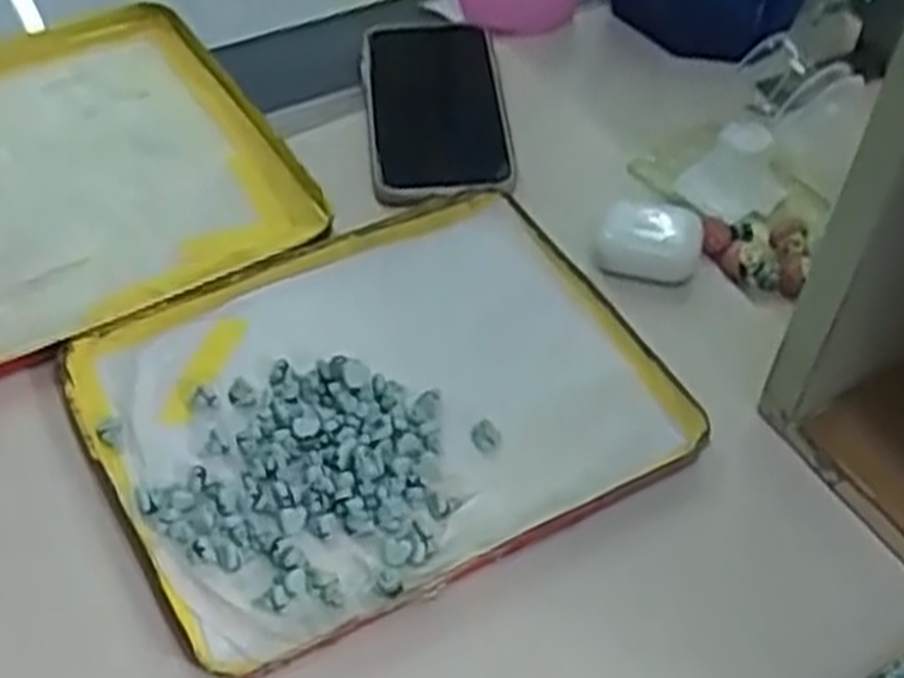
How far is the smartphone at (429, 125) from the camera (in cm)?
62.1
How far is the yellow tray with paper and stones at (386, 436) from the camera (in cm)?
50.3
